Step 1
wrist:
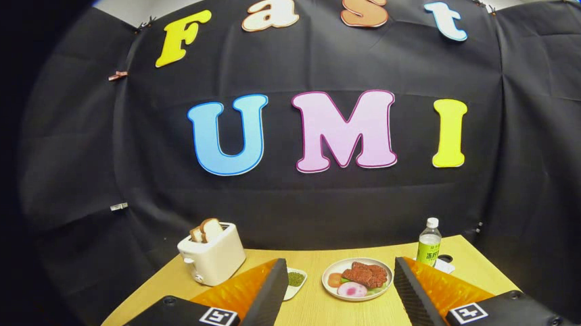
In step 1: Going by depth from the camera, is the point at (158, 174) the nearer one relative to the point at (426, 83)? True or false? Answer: False.
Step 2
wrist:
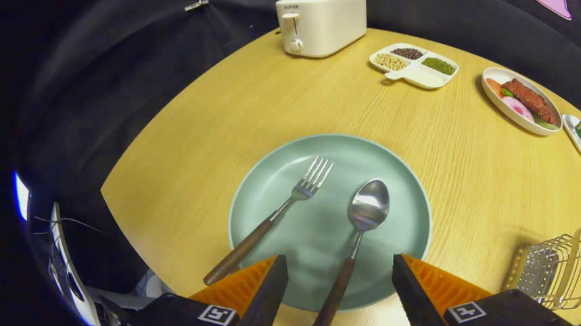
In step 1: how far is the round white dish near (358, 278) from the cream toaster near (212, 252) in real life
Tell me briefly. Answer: Estimated: 16.2 inches.
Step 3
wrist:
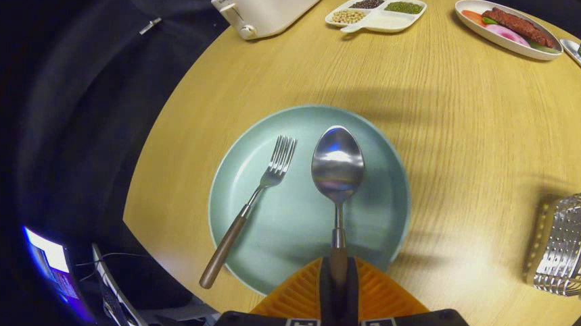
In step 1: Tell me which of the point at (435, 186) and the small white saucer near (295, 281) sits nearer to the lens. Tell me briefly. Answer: The small white saucer near (295, 281) is closer to the camera.
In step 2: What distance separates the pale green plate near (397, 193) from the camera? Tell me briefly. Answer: It's 8.1 inches away.
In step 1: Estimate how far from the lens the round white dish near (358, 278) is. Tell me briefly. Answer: It's about 19.2 inches away.
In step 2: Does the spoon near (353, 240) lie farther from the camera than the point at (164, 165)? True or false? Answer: False.
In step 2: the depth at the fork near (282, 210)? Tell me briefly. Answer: 8.7 inches.
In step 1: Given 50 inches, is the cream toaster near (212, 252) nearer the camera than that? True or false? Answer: True.
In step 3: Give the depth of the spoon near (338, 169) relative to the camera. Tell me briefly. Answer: It's about 6.3 inches away.
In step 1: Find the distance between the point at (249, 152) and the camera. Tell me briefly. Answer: Looks like 29.9 inches.
